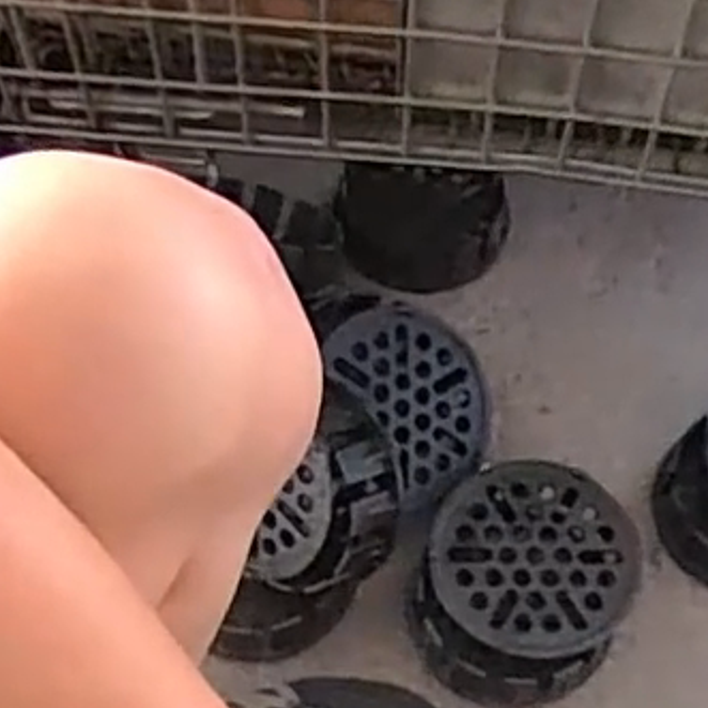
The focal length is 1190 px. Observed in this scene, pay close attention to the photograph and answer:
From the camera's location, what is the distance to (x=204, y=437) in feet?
1.038

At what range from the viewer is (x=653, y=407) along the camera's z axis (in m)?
0.856

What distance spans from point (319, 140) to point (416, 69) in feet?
0.295

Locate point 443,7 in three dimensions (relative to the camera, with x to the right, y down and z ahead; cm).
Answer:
(4.9, -18.6, 66.3)

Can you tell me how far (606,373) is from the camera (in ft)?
2.875

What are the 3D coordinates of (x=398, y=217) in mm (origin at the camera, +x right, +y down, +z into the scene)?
(35, -105, 932)

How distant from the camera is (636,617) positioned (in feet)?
2.504

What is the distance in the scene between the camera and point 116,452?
31.9 centimetres

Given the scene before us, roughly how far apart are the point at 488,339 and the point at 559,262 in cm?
8.6

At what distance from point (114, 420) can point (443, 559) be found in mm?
463

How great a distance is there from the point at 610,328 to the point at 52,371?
25.24 inches

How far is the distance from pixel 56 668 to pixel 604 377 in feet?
2.172

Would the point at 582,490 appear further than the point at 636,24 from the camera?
Yes

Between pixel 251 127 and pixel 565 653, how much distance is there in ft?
1.250

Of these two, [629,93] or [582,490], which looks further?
[582,490]

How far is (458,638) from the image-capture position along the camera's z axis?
2.434 feet

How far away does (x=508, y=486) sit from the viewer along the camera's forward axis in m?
0.780

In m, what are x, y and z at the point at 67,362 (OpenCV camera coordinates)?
(-0.073, 0.002, 0.307)

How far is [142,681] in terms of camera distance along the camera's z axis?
28.2cm

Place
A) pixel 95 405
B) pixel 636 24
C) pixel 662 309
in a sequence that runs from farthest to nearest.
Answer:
1. pixel 662 309
2. pixel 636 24
3. pixel 95 405

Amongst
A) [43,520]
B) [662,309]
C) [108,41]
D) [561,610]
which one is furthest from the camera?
[662,309]

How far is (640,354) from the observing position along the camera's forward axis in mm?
880
